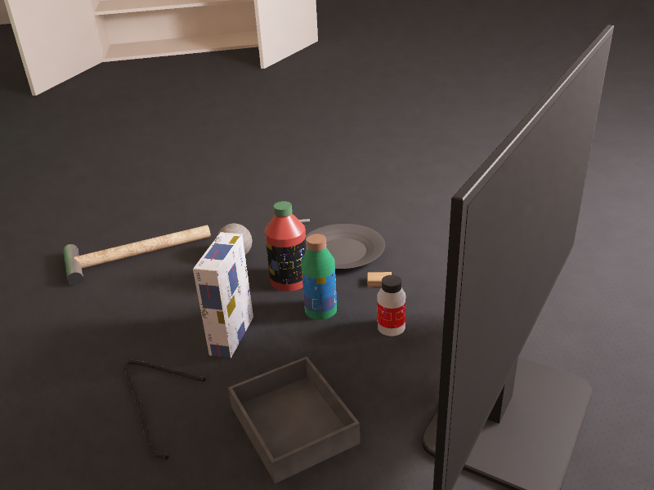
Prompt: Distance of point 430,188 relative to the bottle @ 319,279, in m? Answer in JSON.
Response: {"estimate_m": 0.523}

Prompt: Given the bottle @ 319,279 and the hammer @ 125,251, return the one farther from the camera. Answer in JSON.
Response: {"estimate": "hammer"}

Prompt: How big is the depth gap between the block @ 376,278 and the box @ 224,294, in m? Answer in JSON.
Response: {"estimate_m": 0.185}

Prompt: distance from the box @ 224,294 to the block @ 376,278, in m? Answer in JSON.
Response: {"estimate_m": 0.297}

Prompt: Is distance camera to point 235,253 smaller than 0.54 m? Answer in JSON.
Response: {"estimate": false}

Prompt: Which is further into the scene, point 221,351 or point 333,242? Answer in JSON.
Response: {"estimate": "point 333,242"}

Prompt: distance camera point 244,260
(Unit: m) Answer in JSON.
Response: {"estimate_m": 0.968}

